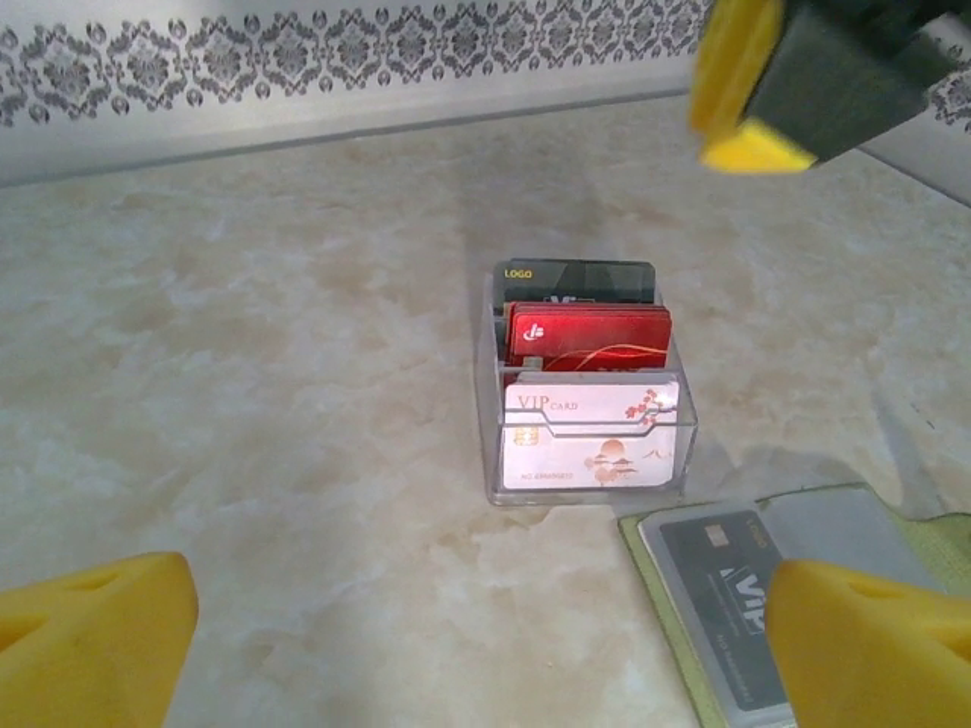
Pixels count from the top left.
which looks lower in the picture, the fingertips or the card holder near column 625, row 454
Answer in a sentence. In the picture, the fingertips appear lower than the card holder near column 625, row 454.
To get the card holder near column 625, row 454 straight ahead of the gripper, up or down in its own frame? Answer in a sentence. To aim directly at the card holder near column 625, row 454, the end effector must shift, in its own frame, down.
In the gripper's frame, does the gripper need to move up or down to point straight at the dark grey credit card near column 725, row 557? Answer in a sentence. In the gripper's own frame, the vertical direction toward the dark grey credit card near column 725, row 557 is down.
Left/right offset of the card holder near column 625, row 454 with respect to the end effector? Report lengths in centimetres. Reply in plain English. 7.6 centimetres right to line up with the card holder near column 625, row 454.
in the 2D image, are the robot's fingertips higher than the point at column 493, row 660 Yes.
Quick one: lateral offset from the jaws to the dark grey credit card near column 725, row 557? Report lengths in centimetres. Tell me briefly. Roughly 11.8 centimetres right.
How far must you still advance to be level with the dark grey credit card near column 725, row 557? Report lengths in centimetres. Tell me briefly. The dark grey credit card near column 725, row 557: 14.8 centimetres.
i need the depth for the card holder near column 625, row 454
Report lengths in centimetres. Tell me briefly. 31.2 centimetres, roughly.
